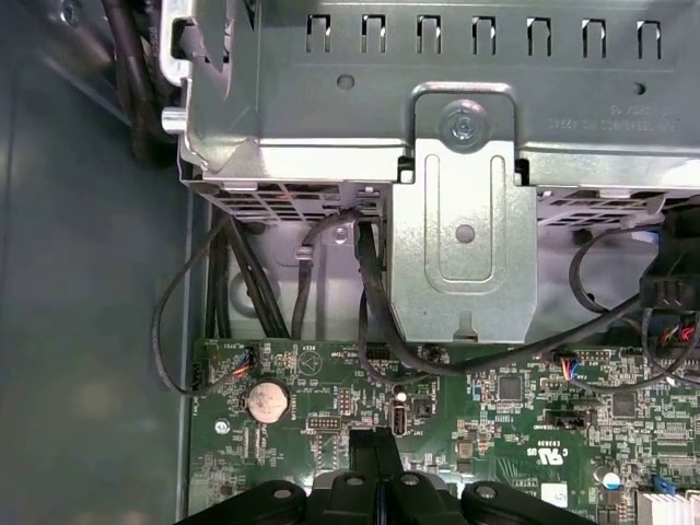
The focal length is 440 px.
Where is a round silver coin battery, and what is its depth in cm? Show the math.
Position in the image: (267, 404)
Opposite edges: (253, 387), (281, 416)
Apparent size = √((281 − 253)² + (416 − 387)²) = 40 px
Actual size ≈ 2.0 cm
Depth = focal length × actual size / apparent size = 440 × 2.0 / 40 = 22.0 cm
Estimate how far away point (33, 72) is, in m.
0.114
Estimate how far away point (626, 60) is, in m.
0.146
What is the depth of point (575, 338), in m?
0.208
